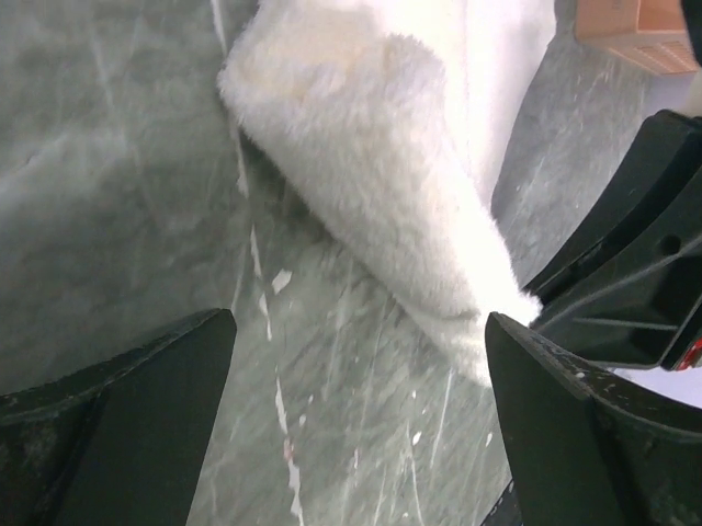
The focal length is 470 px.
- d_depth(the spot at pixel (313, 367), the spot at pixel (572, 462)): 108mm
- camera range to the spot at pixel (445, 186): 127mm
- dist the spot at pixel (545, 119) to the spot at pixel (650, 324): 183mm
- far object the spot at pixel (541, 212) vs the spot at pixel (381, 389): the spot at pixel (541, 212)
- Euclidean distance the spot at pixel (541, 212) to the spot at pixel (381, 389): 200mm
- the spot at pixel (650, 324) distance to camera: 194mm
